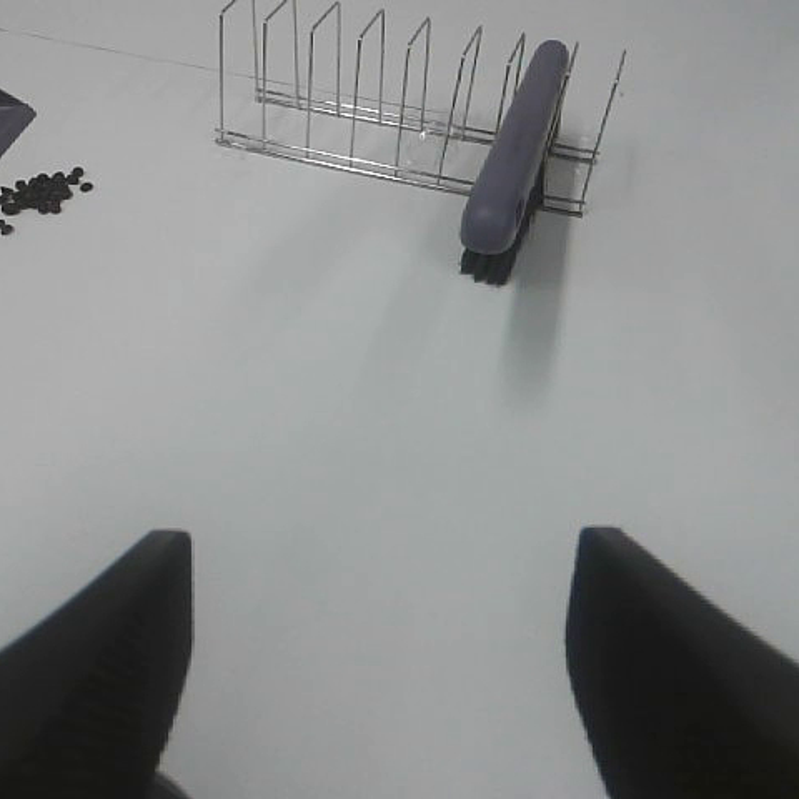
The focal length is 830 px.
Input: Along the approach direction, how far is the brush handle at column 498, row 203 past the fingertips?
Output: 31 centimeters
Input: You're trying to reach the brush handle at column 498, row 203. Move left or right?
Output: right
